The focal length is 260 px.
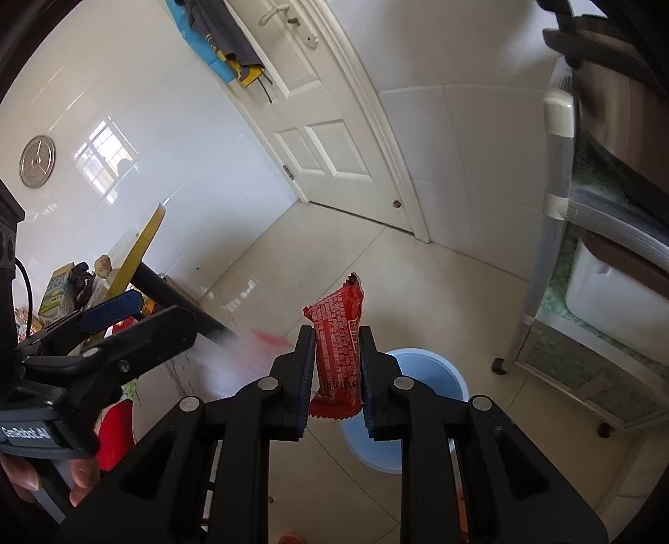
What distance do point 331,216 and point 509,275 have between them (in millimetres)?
941

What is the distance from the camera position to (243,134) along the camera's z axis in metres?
1.29

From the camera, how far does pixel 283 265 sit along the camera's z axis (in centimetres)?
128.1

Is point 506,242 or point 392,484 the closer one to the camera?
point 392,484

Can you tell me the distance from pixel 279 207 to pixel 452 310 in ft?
4.08

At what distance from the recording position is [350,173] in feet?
3.34

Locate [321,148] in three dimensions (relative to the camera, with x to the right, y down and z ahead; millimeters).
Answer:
(-47, -518, 1008)

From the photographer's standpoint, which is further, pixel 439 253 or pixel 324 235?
pixel 324 235

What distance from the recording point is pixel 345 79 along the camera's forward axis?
0.58m

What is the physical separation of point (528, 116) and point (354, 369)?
53.5cm

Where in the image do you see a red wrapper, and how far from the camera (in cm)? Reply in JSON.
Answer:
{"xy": [337, 335], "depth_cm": 11.1}

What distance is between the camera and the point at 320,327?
4.57 inches

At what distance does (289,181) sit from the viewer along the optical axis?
1537mm

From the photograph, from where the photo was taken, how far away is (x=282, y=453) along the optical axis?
26.24 inches

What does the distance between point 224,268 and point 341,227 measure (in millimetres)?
784

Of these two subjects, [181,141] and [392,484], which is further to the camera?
[181,141]

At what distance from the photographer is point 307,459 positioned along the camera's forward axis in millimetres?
630

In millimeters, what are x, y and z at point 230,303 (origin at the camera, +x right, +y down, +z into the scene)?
(-543, 168, 1288)
